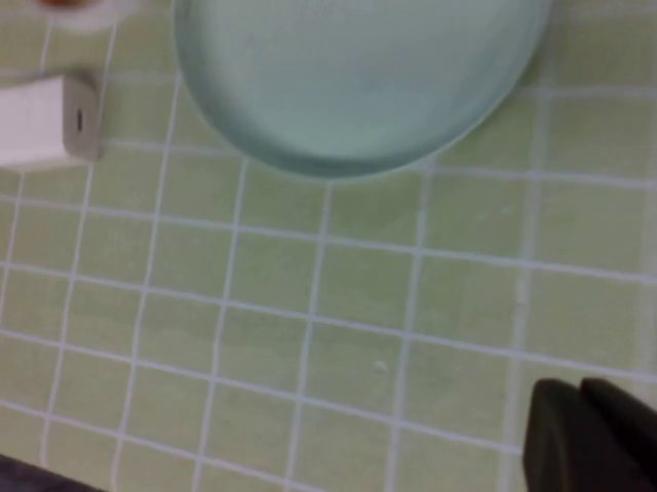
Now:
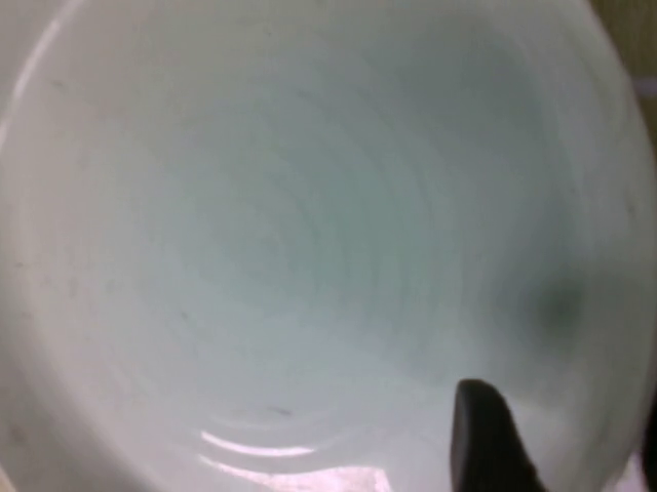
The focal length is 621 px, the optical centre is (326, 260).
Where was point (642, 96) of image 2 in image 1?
out of view
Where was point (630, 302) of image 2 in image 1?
[551, 22]
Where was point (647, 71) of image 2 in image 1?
out of view
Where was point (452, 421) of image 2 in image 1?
on the gripper
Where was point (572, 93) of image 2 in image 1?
out of view
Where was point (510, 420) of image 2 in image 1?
on the gripper
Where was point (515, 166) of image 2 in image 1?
out of view
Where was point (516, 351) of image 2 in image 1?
[497, 52]
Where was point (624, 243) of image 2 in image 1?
out of view
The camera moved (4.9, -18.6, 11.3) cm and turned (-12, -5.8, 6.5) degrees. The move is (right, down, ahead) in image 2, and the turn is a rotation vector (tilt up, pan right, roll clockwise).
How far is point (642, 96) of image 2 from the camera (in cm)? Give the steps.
Match in image 1: out of view, so can't triangulate
Depth by eye ~ 12.8 cm
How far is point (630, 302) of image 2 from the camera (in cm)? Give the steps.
Match in image 1: (551, 22)
Lens distortion: small
Without the rotation = (551, 22) rotated by (12, 5.8, -6.5) degrees = (616, -192)
Shift in y = -192 - 302 = -494 px
Pixels from centre = -192 - 260 = -452 px
Depth = (focal length * move down - pixels from centre * move ahead) / shift = (621 * (-18.6) - (-452) * 11.3) / (-494) = (-11550.6 - (-5107.6)) / (-494) = -6443 / (-494) = 13.0 cm
